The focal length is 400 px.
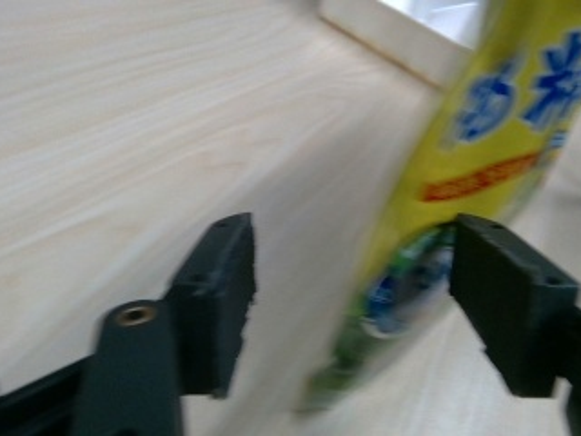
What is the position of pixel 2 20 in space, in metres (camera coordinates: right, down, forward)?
(-0.209, -0.144, 0.302)

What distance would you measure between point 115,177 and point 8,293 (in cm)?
8.0

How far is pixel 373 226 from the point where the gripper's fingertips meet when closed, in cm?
13.9

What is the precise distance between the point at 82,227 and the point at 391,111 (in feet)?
0.872

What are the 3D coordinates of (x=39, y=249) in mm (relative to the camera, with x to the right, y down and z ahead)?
(-114, 14, 187)

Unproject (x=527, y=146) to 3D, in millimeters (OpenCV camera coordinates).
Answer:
(76, -23, 120)

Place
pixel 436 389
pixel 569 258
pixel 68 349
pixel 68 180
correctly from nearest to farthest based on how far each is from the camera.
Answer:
pixel 68 349, pixel 436 389, pixel 68 180, pixel 569 258

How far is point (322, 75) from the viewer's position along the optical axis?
0.365 m

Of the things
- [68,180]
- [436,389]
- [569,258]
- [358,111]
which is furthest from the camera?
[358,111]

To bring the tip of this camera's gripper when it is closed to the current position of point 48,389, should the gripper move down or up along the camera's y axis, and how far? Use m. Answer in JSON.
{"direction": "down", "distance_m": 0.020}

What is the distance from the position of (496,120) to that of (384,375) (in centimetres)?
12.4

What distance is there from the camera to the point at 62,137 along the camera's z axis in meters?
0.237

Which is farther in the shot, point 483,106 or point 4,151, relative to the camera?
point 4,151

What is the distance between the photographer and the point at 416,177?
0.380ft

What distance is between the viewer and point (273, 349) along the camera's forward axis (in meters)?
0.178

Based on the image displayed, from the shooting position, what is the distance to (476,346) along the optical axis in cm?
20.3

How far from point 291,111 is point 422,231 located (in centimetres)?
21.9

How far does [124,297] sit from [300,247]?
9.1cm

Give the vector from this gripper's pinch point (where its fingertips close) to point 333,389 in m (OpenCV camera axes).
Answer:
(-0.001, 0.060, 0.042)

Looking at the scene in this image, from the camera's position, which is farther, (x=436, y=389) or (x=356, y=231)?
(x=356, y=231)

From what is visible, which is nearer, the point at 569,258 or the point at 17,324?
the point at 17,324

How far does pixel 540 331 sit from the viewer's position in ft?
0.234

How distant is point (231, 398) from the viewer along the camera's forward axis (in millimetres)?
161

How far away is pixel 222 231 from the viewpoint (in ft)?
0.308

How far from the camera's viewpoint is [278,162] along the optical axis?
0.876ft

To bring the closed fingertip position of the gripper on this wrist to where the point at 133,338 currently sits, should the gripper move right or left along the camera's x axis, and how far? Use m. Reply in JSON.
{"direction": "left", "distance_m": 0.043}

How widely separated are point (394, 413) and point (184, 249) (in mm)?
126
